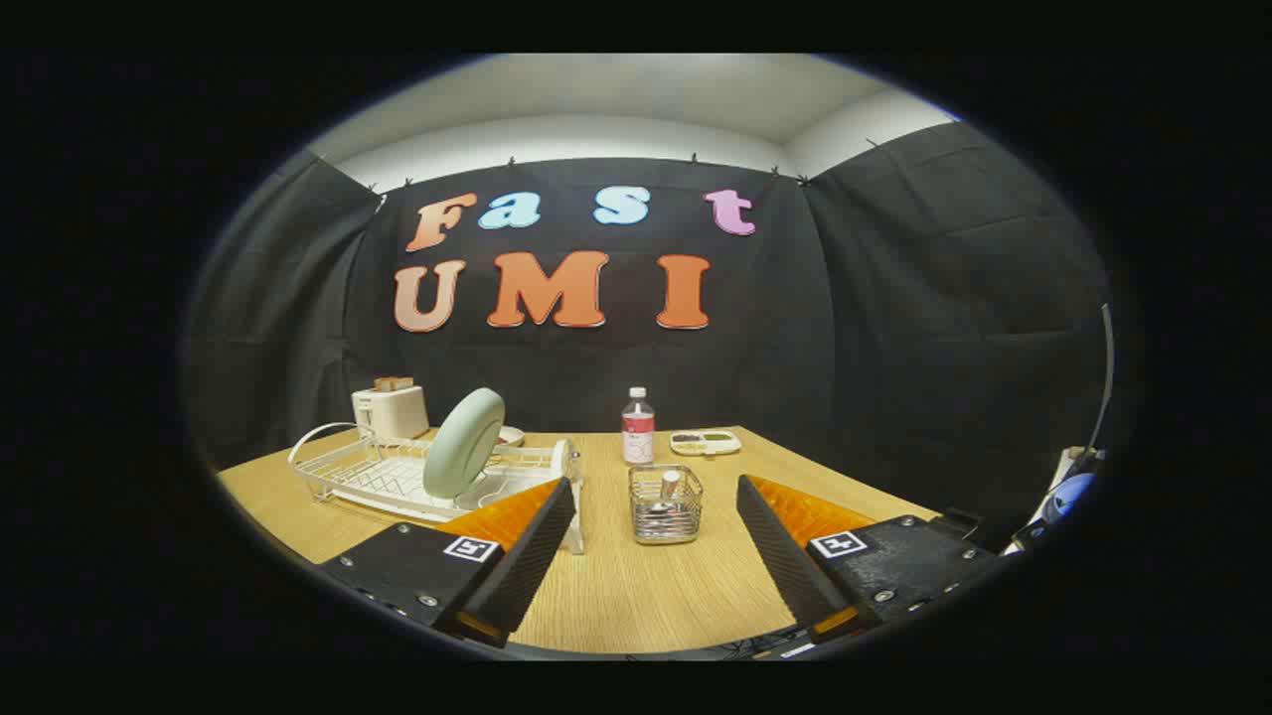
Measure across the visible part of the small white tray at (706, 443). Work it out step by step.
True size ≈ 16.7 cm
Edges: (669, 443), (741, 443)
Apparent size = 741 - 669 = 72 px
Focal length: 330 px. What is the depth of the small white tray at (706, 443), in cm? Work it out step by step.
Distance = focal length · true size / apparent size = 330 · 16.7 / 72 = 76.5 cm
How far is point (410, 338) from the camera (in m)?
0.865
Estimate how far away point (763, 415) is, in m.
0.964
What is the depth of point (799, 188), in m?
0.957
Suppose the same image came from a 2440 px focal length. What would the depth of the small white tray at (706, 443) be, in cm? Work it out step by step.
Distance = focal length · true size / apparent size = 2440 · 16.7 / 72 = 565.9 cm
